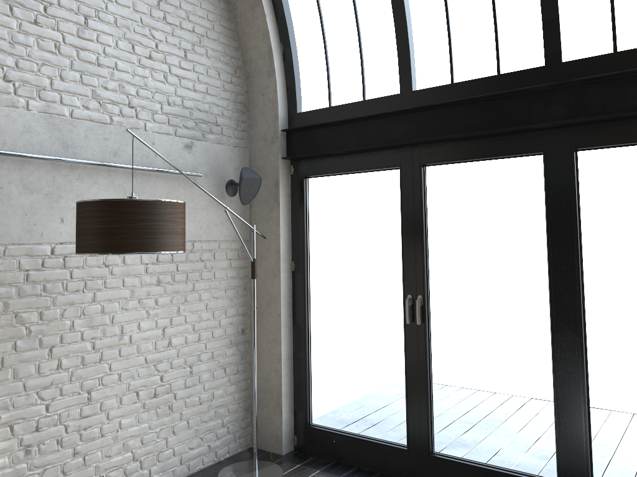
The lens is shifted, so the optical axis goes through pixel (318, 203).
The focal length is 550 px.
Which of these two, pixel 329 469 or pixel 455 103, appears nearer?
pixel 455 103

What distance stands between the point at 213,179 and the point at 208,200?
0.58 feet

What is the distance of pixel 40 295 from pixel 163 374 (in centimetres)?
110

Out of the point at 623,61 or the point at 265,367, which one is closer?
the point at 623,61

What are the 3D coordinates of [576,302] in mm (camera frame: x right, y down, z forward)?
(1542, 598, 3285)

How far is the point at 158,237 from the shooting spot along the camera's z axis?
108 inches

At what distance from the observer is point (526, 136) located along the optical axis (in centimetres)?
351

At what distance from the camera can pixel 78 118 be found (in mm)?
3507

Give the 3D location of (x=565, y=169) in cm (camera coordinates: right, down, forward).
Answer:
(151, -20, 336)

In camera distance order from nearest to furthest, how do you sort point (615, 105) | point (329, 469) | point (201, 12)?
point (615, 105)
point (329, 469)
point (201, 12)

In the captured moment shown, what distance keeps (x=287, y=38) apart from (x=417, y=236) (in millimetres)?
2004

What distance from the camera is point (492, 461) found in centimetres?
421

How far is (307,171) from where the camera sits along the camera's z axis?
4539 mm

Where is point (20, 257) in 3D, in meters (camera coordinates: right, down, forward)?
(-1.72, 0.32, 3.18)

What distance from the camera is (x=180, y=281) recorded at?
161 inches

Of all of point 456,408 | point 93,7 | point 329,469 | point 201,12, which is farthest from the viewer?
point 456,408

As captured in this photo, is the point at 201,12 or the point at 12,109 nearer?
the point at 12,109

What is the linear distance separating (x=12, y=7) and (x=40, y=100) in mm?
547

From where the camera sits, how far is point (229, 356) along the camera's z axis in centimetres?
445

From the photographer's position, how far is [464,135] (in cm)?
367

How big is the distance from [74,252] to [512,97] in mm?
2937

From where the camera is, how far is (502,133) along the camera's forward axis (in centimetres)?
360

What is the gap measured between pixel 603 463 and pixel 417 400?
1.59 meters
